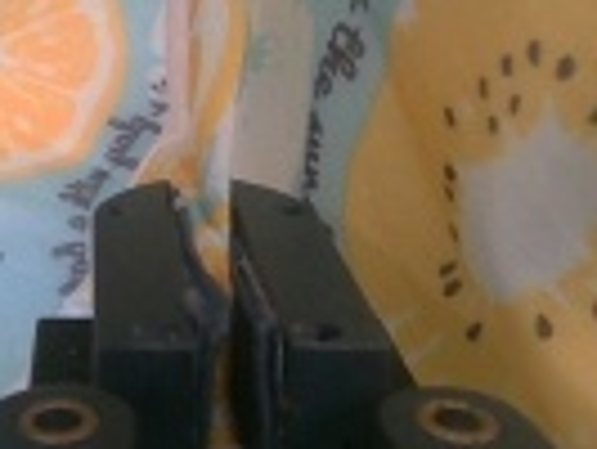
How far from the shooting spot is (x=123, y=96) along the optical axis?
159 mm

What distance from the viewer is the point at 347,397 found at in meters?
0.079

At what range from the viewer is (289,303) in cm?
8.4

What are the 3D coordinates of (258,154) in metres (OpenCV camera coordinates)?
(-0.005, -0.008, 0.120)

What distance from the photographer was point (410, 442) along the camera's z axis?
7.1 centimetres

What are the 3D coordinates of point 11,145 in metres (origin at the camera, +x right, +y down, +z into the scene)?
(-0.048, -0.013, 0.157)

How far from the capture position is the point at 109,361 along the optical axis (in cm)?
7.8

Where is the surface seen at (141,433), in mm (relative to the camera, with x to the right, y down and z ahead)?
(-13, 17, 78)

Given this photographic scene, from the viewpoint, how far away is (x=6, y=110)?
162 mm

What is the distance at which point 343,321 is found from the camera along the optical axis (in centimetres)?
8.2

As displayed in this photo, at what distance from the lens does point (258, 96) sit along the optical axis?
0.121 m

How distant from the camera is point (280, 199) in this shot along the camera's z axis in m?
0.105

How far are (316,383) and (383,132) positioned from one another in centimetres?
5.0
